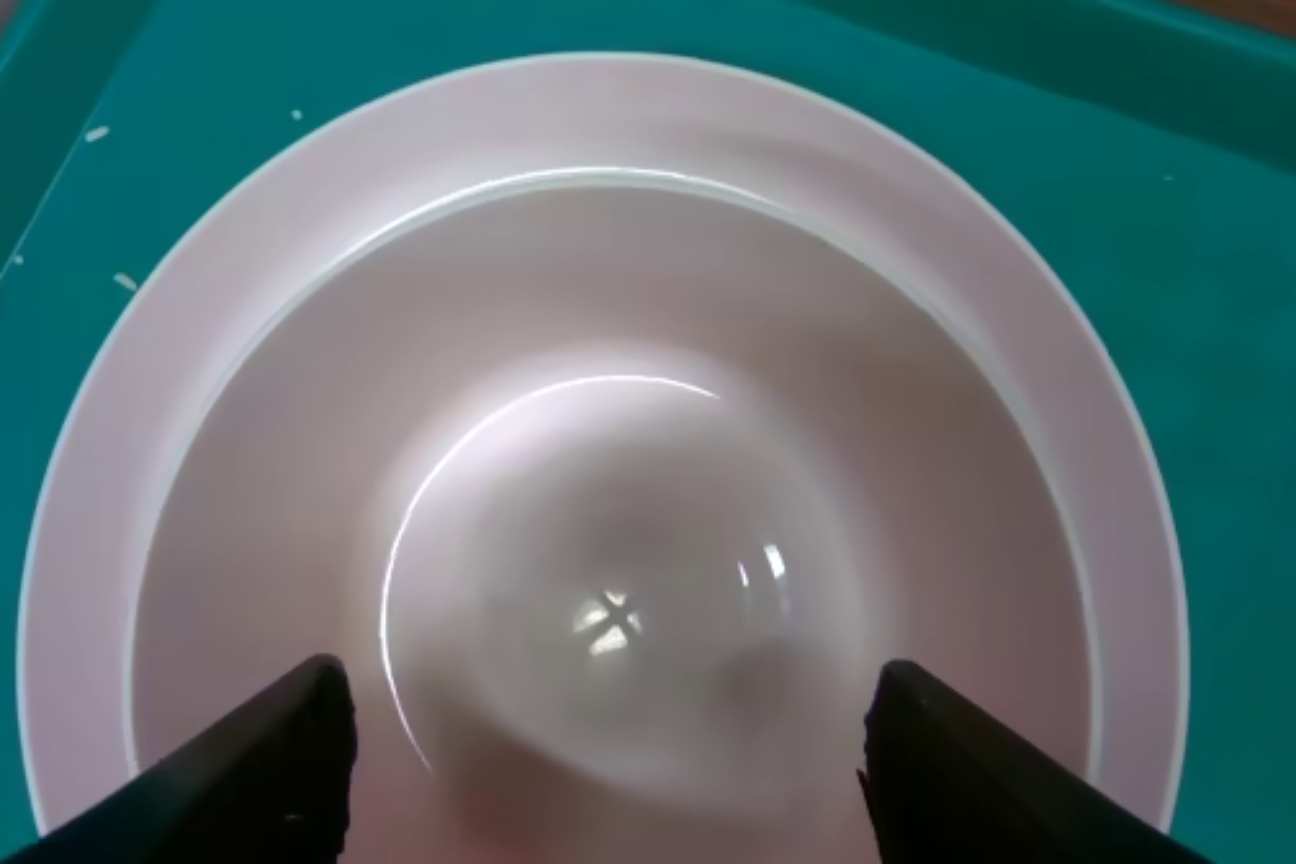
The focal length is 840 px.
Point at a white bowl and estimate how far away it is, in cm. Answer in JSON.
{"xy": [600, 417], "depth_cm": 15.5}
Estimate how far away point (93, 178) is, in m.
0.18
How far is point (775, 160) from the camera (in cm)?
14.9
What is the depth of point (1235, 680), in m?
0.14
